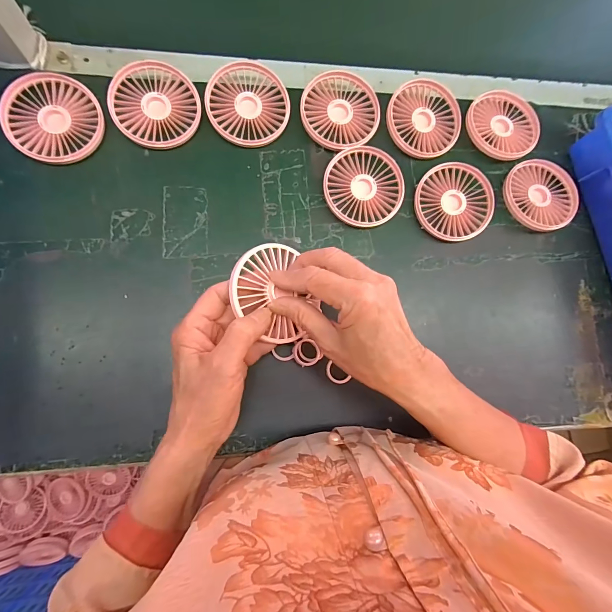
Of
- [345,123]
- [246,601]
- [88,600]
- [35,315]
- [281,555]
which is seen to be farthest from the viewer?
[345,123]

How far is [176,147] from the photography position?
362 mm

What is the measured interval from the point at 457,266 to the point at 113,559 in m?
0.404

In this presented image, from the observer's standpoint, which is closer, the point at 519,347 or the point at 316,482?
the point at 316,482

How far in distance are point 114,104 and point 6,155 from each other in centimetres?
11.6

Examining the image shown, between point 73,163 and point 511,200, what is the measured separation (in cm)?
47.1

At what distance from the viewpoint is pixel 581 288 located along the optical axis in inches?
16.02

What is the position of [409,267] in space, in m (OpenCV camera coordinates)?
(0.117, -0.043, 0.386)

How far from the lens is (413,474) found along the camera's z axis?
0.718 ft

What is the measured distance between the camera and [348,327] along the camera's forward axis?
249mm

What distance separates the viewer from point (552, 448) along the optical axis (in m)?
0.285

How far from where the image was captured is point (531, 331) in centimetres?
39.6

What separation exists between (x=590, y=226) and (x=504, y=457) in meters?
0.322

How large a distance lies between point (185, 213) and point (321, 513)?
0.301 m

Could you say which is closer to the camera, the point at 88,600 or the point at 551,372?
the point at 88,600

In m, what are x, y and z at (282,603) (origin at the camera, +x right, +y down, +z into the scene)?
(-0.011, 0.139, 0.160)

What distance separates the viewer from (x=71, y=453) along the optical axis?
31.6cm

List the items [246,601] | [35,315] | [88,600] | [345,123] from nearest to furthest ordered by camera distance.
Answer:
[246,601] → [88,600] → [35,315] → [345,123]

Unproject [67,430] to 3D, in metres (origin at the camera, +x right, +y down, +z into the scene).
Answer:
(-0.222, 0.116, 0.319)

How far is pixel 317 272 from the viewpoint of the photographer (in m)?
0.258

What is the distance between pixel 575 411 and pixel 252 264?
15.62 inches

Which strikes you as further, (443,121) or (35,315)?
(443,121)

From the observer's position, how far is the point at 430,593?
0.525ft
